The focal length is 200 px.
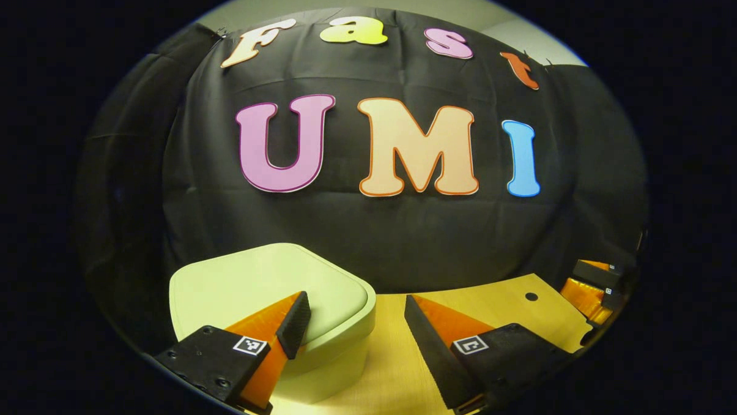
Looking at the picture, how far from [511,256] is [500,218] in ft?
0.640

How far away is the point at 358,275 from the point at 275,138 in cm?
50.4

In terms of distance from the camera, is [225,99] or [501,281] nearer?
[225,99]

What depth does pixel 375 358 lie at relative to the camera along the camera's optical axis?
0.915ft

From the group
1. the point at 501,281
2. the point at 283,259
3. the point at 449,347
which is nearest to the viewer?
the point at 449,347

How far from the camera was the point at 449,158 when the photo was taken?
0.492 m

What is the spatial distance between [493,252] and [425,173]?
1.238ft

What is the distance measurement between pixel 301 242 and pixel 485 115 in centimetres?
72.3

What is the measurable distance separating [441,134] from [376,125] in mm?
183

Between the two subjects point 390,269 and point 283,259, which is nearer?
point 283,259

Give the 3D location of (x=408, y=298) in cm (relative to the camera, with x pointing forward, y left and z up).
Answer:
(13.8, -3.3, -8.2)

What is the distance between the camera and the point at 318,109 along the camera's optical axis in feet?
1.427

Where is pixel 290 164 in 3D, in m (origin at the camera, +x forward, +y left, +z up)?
(0.468, 0.204, 0.128)

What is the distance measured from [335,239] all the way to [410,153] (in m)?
0.331

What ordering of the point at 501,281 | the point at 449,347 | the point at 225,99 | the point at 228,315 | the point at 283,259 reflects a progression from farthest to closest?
the point at 501,281, the point at 225,99, the point at 283,259, the point at 228,315, the point at 449,347

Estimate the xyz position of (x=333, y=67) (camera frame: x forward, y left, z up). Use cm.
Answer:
(41.3, 9.3, 46.2)

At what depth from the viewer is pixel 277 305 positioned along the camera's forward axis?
11.0cm

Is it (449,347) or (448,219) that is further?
(448,219)

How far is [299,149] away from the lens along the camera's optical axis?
0.458 meters

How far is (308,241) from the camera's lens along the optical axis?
51.7 centimetres

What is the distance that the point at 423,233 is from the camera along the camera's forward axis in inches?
20.81

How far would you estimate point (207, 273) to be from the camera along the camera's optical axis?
15.7cm

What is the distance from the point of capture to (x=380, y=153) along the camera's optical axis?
480mm
